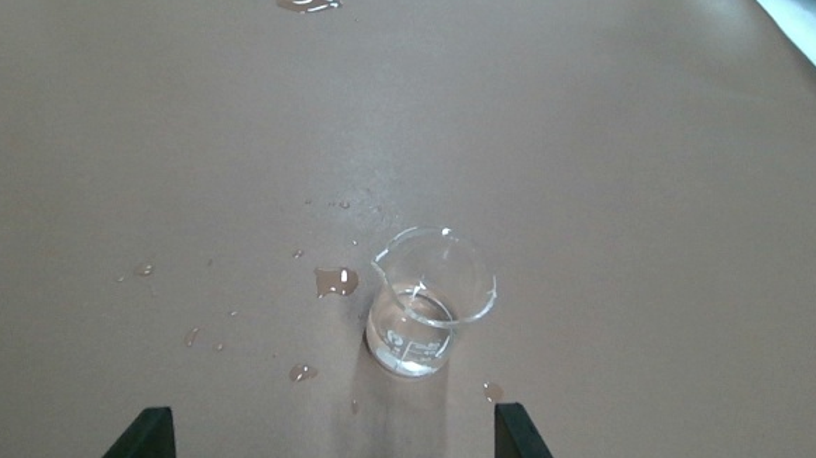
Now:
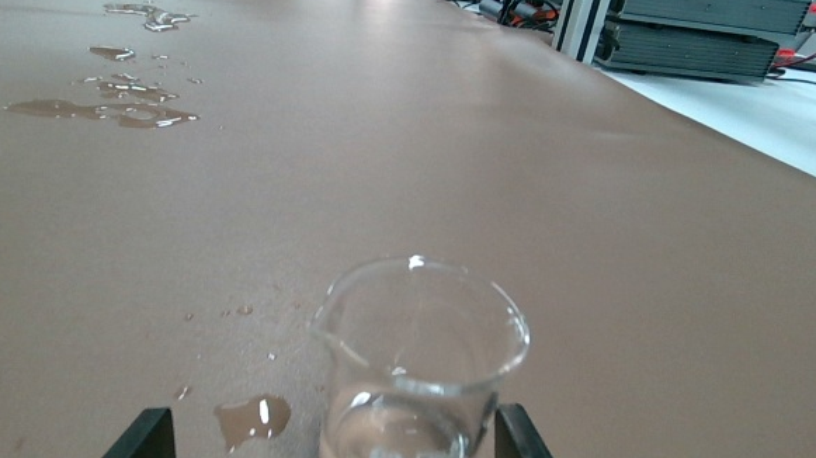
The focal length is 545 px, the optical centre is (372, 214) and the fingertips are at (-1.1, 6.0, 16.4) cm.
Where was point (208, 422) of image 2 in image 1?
[310, 275]
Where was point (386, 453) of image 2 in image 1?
[395, 334]
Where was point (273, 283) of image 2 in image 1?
[367, 187]
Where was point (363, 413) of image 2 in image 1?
[394, 306]
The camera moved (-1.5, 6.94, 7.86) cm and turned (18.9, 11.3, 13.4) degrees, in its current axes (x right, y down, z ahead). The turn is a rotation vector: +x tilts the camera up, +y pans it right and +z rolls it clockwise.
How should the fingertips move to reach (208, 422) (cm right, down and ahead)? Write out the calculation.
Match in image 1: (310, 275)
Lens distortion: small
With the camera's turn undone = (310, 275) rotated by (-18.9, -11.3, -13.4) degrees = (226, 507)
Disparity in y = 507 − 422 = 85 px
Pixels from centre = 507 − 214 = 293 px
Depth = (focal length × move down − pixels from centre × move ahead) ÷ disparity = (545 × 6.94 − 293 × 7.86) ÷ 85 = (3782.3 − 2302.98) ÷ 85 = 1479.32 ÷ 85 = 17.4 cm
Right of the camera = (x − centre x) × depth ÷ focal length = (208 − 372) × 17.4 ÷ 545 = -5.2 cm
Down from the camera = (y − centre y) × depth ÷ focal length = (422 − 214) × 17.4 ÷ 545 = 6.6 cm
Offset = (right, down, depth) − fingertips = (-5.2, 6.6, 17.4) − (-1.1, 6.0, 16.4) = (-4.1, 0.6, 1.0) cm
Between the fingers? maybe
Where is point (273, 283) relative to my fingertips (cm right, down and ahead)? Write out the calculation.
Match in image 1: (367, 187)
Lens distortion: small
With the camera's turn undone = (367, 187) rotated by (-18.9, -11.3, -13.4) degrees = (271, 387)
Disparity in y = 387 − 283 = 104 px
Pixels from centre = 387 − 214 = 173 px
Depth = (focal length × move down − pixels from centre × move ahead) ÷ disparity = (545 × 6.94 − 173 × 7.86) ÷ 104 = (3782.3 − 1359.78) ÷ 104 = 2422.52 ÷ 104 = 23.3 cm
Right of the camera = (x − centre x) × depth ÷ focal length = (273 − 372) × 23.3 ÷ 545 = -4.2 cm
Down from the camera = (y − centre y) × depth ÷ focal length = (283 − 214) × 23.3 ÷ 545 = 2.9 cm
Offset = (right, down, depth) − fingertips = (-4.2, 2.9, 23.3) − (-1.1, 6.0, 16.4) = (-3.1, -3.1, 6.9) cm
Between the fingers? no
